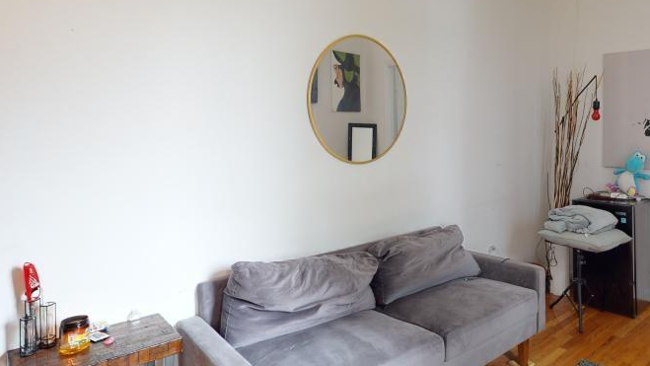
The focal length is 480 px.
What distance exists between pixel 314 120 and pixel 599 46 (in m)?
2.58

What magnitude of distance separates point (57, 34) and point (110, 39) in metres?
0.17

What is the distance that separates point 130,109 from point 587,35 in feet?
11.2

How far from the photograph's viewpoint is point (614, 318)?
3175 millimetres

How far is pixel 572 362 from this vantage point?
8.65 feet

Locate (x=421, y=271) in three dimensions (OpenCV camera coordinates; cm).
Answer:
(56, 49, 263)

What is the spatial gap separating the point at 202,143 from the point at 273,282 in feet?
2.31

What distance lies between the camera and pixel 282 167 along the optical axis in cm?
255

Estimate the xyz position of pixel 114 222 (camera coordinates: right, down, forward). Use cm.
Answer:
(-81, 15, 216)

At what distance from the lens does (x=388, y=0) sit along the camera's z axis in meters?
2.88

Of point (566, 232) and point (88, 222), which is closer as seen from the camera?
point (88, 222)

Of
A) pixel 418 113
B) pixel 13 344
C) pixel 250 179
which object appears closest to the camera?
pixel 13 344

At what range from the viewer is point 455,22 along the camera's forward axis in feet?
10.5

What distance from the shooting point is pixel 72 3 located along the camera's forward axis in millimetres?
2032

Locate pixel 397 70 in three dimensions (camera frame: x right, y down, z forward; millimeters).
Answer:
(476, -703, 2926)

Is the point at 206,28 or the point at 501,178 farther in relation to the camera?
the point at 501,178

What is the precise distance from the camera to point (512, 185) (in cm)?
367

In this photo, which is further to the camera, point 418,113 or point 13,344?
point 418,113

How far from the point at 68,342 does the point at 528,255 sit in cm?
326

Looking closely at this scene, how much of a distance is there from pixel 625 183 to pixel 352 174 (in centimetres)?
218

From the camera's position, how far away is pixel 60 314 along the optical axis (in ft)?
6.81

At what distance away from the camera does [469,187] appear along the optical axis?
11.1 feet

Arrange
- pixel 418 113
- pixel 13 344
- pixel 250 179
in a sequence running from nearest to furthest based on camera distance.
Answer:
1. pixel 13 344
2. pixel 250 179
3. pixel 418 113
